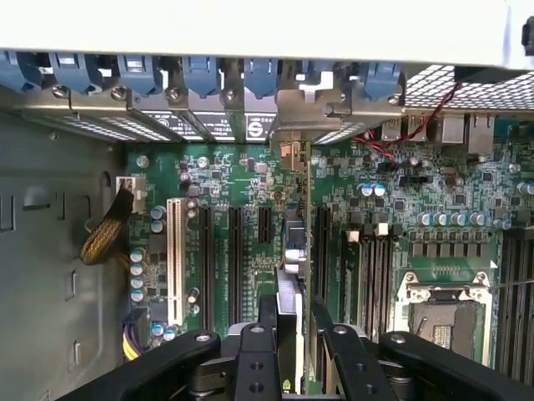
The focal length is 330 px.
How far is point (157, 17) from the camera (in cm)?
7.6
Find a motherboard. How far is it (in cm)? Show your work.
Position in the image: (410, 229)
Edge pixels: (131, 253), (503, 242)
Apparent size = sqrt((503 - 131)^2 + (253 - 242)^2) = 372 px
Real size ≈ 27.1 cm
Distance from the camera = focal length * real size / apparent size = 330 * 27.1 / 372 = 24.0 cm
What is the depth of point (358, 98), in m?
0.12
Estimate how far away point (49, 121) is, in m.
0.14
